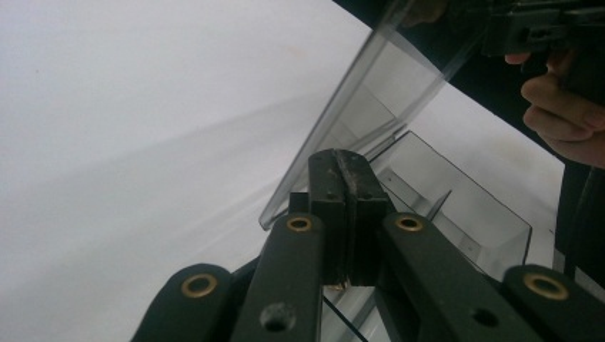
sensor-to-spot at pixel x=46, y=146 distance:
7 inches
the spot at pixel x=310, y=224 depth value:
3 inches
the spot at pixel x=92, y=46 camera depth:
10 inches
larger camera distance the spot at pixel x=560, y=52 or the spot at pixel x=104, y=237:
The spot at pixel x=560, y=52
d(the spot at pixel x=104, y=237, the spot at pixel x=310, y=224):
6 inches
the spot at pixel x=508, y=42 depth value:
8 inches
